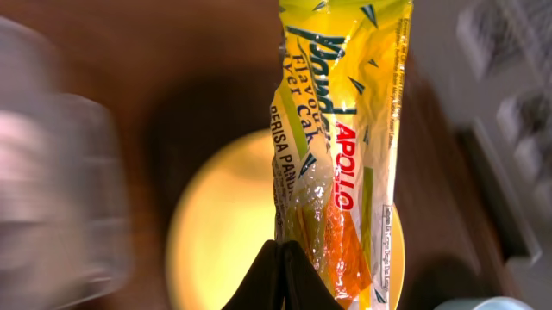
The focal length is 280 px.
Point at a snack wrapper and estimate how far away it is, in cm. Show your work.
Position in the image: (336, 103)
Edges: (274, 146), (396, 156)
Span in the image = sqrt((396 - 274)**2 + (156 - 146)**2) = 122 px
Actual span ~ 4.4 cm
Distance from the camera = focal length * actual span / span in the image = 280 * 4.4 / 122 = 10.1 cm
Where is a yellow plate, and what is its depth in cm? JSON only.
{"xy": [222, 220], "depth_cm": 21.6}
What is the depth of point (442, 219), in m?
0.28
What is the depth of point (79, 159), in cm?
19.2
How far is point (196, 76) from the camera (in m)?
0.24
